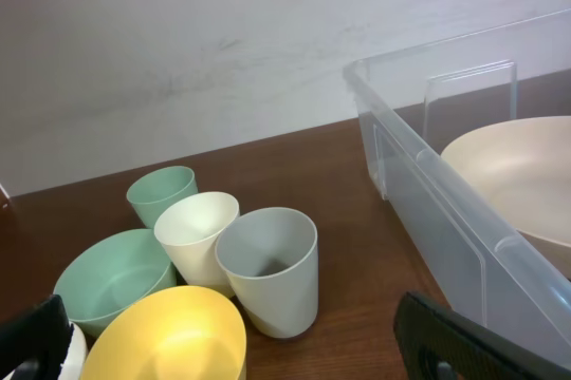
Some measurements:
Q1. Give me the range from the camera to the bowl at [175, 338]. Use cm. Digits only.
A1. 29.1

Q2. Exercise: find the lateral displacement from the fingertips to the blue-green cup at [167, 185]. Use cm.
A2. left by 8.2

Q3. What lateral offset do the fingertips have to make up to be aligned with the container at [440, 89]? Use cm.
A3. right by 24.6

Q4. Which horizontal and vertical shift centers the end effector on the bowl at [175, 338]? Use cm.
A4. left by 5.1, down by 16.9

Q5. What's the approach distance from the fingertips to the blue-green cup at [167, 185]? Use cm. Digits only.
A5. 30.0

